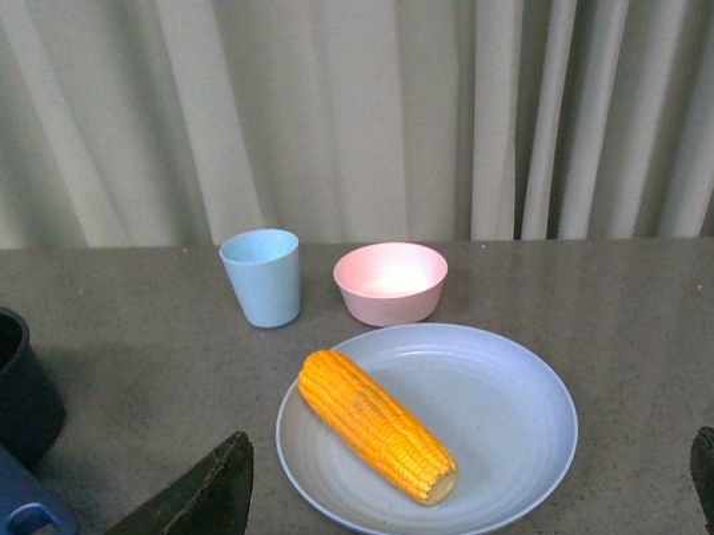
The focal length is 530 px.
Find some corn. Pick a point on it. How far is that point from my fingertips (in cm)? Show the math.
Where the fingertips would meet: at (468, 444), depth ≈ 10.0 cm
Corn: at (377, 426), depth ≈ 36.8 cm
Ahead = object depth − fingertip depth = 36.8 − 10.0 = 26.8 cm
Right of the fingertips ≈ -4.2 cm
Down from the fingertips ≈ 4.8 cm
Distance = √(ahead² + right² + down²) = √(26.8² + (-4.2)² + 4.8²) = 27.5 cm
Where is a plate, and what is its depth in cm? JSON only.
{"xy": [484, 393], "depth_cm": 45.7}
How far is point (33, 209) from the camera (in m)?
0.721
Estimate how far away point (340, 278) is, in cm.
56.8
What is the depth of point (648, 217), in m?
0.740
